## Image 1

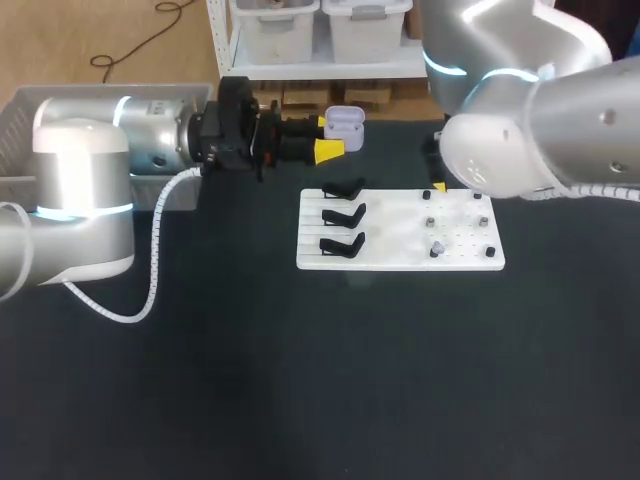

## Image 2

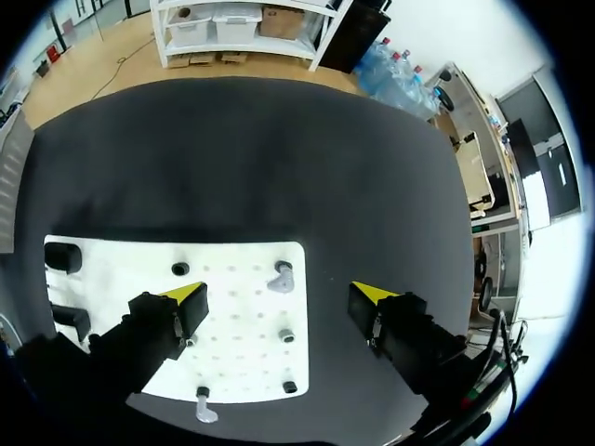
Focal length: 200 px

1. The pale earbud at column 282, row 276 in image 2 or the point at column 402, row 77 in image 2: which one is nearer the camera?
The pale earbud at column 282, row 276 in image 2 is nearer the lens.
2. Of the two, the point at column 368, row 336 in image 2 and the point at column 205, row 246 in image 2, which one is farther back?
I'd go with the point at column 205, row 246 in image 2.
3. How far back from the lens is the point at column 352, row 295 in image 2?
Around 0.098 meters.
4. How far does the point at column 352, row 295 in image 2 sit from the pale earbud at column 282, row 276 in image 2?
Just about 0.057 meters.
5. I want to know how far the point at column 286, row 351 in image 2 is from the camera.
The depth is 0.139 meters.
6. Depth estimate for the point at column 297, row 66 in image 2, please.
Somewhere near 1.186 meters.
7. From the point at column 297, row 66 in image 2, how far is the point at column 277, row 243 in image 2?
They're about 1.568 meters apart.
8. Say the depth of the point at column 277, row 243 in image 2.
Looks like 0.155 meters.
